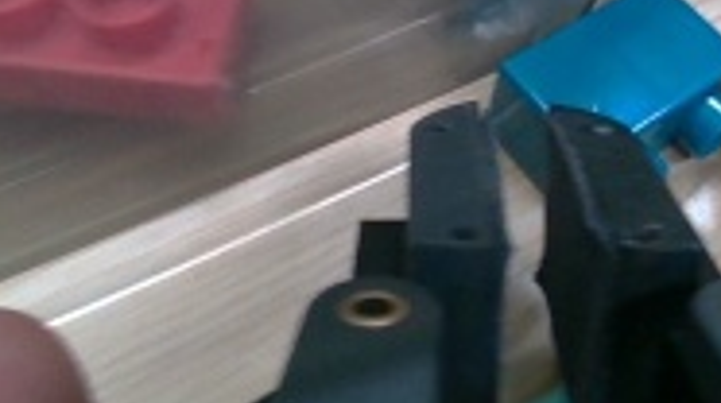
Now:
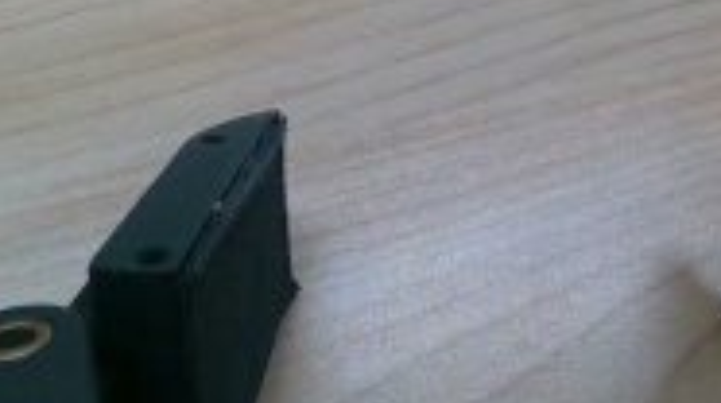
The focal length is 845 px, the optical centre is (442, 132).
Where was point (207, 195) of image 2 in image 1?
on the gripper
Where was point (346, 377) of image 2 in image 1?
out of view
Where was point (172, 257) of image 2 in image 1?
on the gripper
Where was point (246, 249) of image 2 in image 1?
on the gripper
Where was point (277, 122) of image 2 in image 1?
on the gripper
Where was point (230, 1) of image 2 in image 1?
out of view
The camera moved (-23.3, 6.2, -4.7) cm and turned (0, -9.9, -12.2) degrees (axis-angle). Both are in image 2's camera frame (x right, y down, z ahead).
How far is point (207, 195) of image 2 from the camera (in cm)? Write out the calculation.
Same point in image 1: it moves with the camera, so can't triangulate
Depth by eye ≈ 7.7 cm
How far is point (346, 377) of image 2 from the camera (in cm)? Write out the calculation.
Same point in image 1: out of view, so can't triangulate
Depth by eye ≈ 10.2 cm
